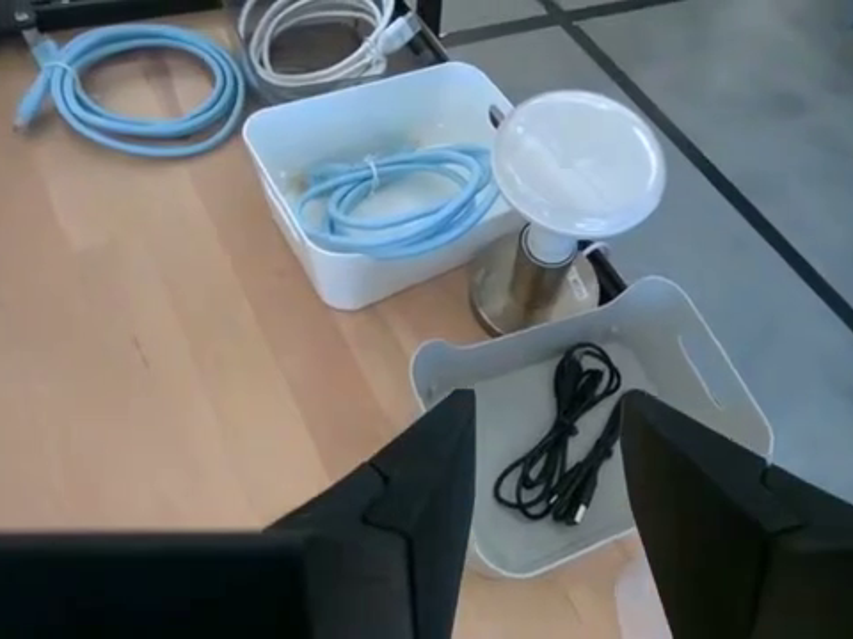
Side of the white bin @ 690,357 with respect to the end effector: left or right?

The white bin @ 690,357 is positioned to the gripper's right.

Distance from the jaw tips to the white bin @ 690,357 along the approach axis? No need to be exact.

In the gripper's forward direction, the gap from the tips to the white bin @ 690,357 measures 262 mm.

